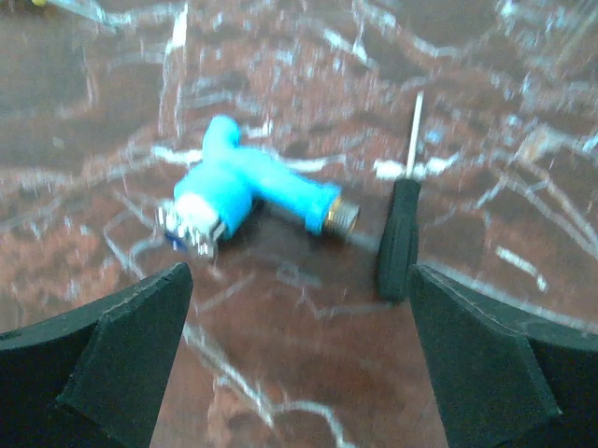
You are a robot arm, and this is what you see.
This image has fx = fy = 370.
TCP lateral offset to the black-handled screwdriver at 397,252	Right 5.5 centimetres
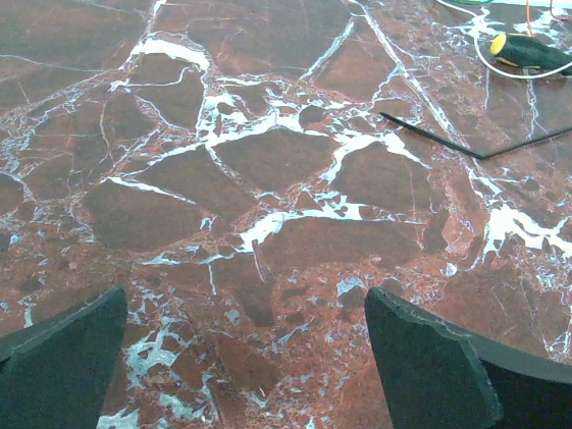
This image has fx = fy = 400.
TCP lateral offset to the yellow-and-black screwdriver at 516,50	Right 24.8 centimetres
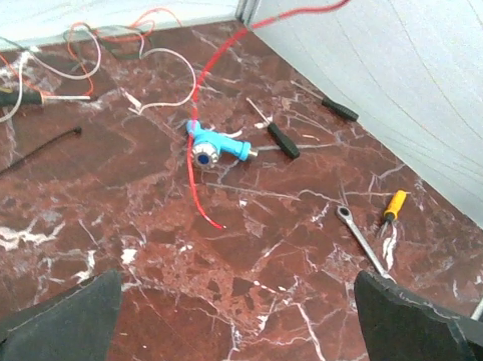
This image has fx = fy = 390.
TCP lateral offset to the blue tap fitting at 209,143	Left 3.2 centimetres
